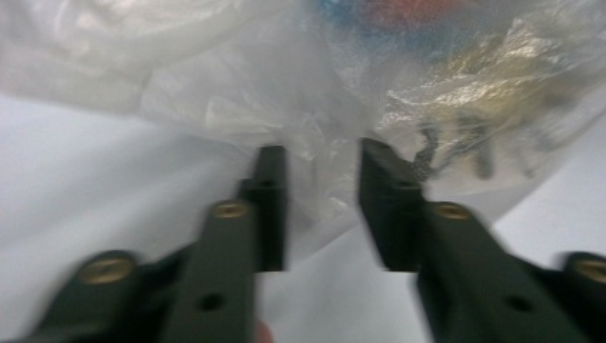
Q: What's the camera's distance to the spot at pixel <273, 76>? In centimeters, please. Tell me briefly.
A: 13.3 centimetres from the camera.
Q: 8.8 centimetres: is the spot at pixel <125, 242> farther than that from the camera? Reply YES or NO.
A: YES
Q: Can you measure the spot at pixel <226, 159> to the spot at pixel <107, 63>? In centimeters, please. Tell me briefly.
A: About 6.3 centimetres, straight-line.
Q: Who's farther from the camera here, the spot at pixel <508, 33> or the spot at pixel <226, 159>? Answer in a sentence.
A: I think the spot at pixel <508, 33>.
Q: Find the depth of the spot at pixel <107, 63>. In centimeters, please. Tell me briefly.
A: Approximately 12.6 centimetres.
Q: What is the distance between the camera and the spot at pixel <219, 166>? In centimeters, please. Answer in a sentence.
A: The depth is 12.5 centimetres.
